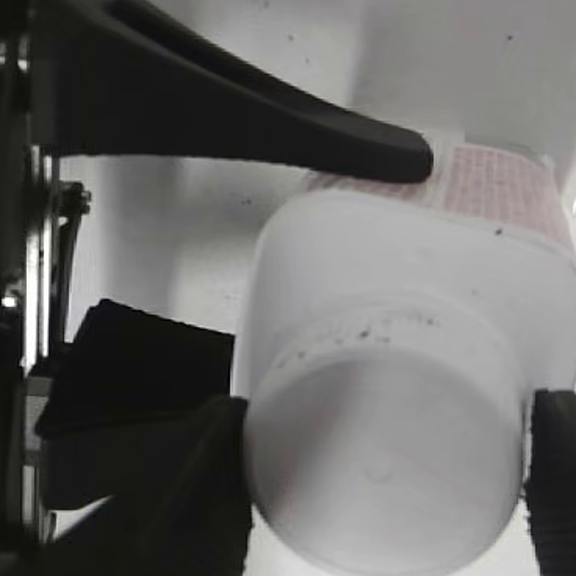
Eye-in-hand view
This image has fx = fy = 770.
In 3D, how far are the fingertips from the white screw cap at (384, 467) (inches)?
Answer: 0.8 inches in a straight line.
